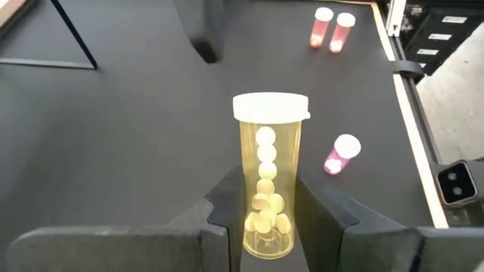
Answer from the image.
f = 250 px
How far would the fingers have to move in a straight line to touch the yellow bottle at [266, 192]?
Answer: ~1.6 centimeters
